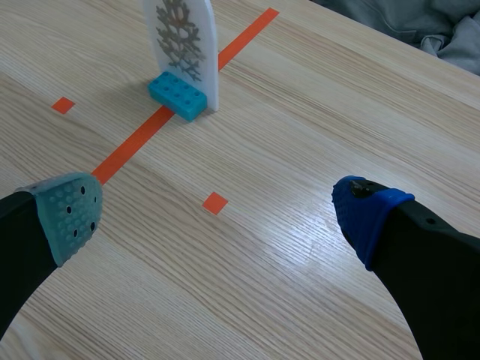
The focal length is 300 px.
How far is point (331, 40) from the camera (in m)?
0.453
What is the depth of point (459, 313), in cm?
6.3
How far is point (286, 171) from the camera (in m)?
0.336
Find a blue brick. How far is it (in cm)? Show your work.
Pixel: (187, 101)
Endpoints: (154, 80), (202, 111)
Size in pixels = sqrt((202 - 154)**2 + (111 - 80)**2) = 57 px
Real size ~ 6.7 cm
Distance = focal length * real size / size in pixels = 300 * 6.7 / 57 = 35.3 cm
